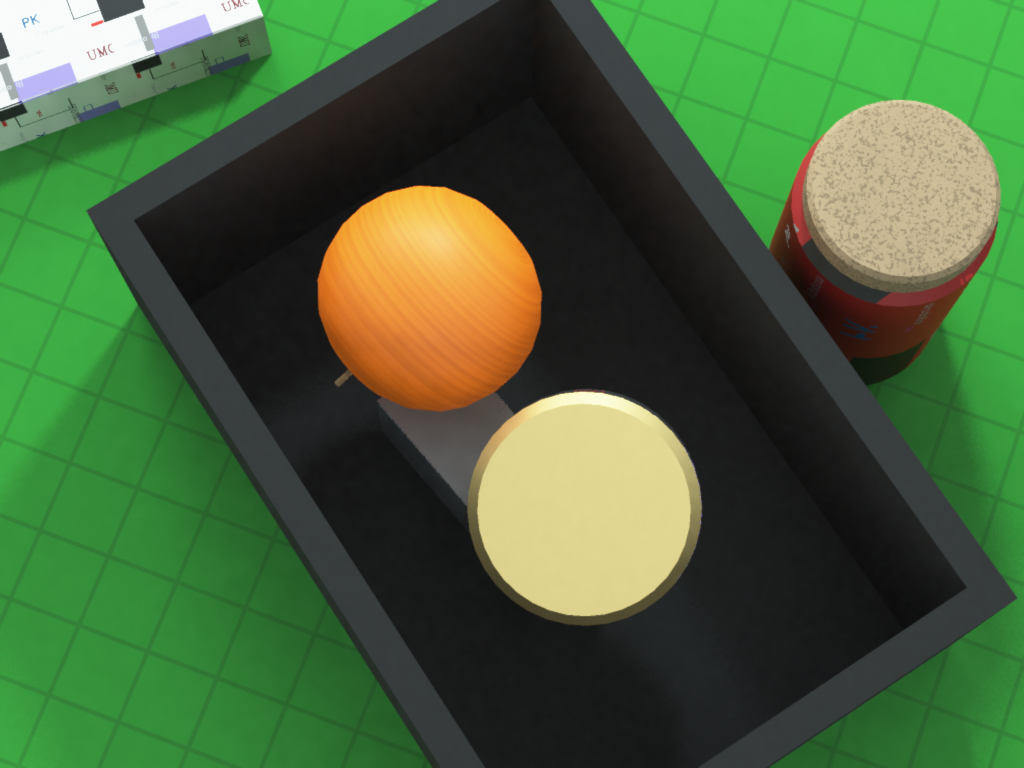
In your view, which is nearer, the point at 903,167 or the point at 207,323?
the point at 903,167

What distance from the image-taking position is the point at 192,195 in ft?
2.692

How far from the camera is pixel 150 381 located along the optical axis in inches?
36.09

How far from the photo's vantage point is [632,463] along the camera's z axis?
800 mm

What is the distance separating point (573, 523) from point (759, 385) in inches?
4.57

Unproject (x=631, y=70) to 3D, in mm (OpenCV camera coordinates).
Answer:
(44, -116, 824)

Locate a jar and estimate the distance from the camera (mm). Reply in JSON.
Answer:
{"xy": [888, 229], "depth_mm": 786}

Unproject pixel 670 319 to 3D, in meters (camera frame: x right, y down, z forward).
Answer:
(0.066, -0.027, 0.922)

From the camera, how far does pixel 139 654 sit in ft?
2.914

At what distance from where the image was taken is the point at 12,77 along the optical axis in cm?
90.8

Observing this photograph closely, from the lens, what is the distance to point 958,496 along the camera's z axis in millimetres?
906

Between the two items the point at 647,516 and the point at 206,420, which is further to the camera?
the point at 206,420

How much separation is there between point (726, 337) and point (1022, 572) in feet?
0.509

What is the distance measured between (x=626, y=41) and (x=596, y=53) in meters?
0.134

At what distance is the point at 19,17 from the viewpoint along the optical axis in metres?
0.915

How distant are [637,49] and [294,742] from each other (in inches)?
12.87

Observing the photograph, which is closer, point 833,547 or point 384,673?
point 384,673

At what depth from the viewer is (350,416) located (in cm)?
91.0
